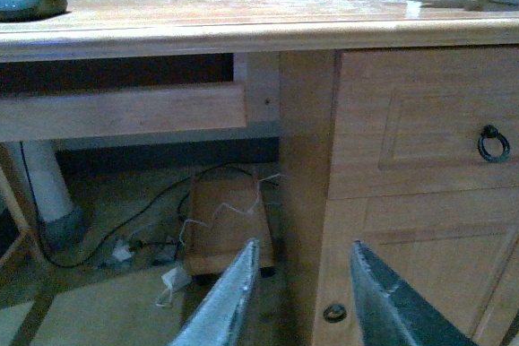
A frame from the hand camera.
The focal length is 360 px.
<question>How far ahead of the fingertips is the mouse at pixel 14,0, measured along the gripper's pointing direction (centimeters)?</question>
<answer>33</answer>
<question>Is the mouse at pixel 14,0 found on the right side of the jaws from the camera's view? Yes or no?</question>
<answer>no</answer>
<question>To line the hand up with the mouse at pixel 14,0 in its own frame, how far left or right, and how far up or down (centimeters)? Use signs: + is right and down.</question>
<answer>(-28, -4)</answer>
